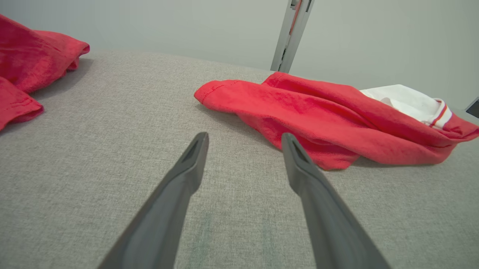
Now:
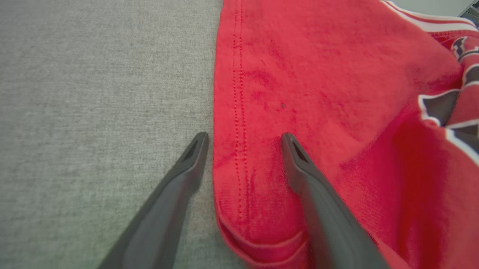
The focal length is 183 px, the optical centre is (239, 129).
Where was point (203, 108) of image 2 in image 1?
[262, 152]
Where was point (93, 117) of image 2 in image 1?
[213, 149]
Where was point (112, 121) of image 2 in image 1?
[221, 152]
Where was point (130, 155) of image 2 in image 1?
[230, 168]
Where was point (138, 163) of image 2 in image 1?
[233, 172]
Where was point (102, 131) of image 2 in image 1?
[217, 156]
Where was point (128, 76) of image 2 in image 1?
[227, 132]
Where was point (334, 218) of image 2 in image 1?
on the gripper
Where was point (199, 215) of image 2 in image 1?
[261, 200]
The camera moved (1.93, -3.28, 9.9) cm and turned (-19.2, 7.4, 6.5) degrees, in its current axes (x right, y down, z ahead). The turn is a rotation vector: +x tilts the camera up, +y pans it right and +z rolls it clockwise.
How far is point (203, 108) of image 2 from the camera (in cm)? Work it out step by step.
Match in image 1: (262, 152)
Lens distortion: small
Corrected for the turn = (262, 152) rotated by (19.2, -7.4, -6.5) degrees = (237, 89)
Parallax in x = 237 - 203 = 34 px
Pixels from centre = 237 - 239 = -2 px
Depth = (focal length × move right - pixels from centre × move ahead) / parallax = (183 × 1.93 - (-2) × 9.9) / 34 = (353.19 - (-19.8)) / 34 = 372.99 / 34 = 11.0 cm
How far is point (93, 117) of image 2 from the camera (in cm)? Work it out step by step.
Match in image 1: (213, 149)
Lens distortion: small
Corrected for the turn = (213, 149) rotated by (19.2, -7.4, -6.5) degrees = (186, 91)
Parallax in x = 186 - 93 = 93 px
Pixels from centre = 186 - 239 = -53 px
Depth = (focal length × move right - pixels from centre × move ahead) / parallax = (183 × 1.93 - (-53) × 9.9) / 93 = (353.19 - (-524.7)) / 93 = 877.89 / 93 = 9.4 cm
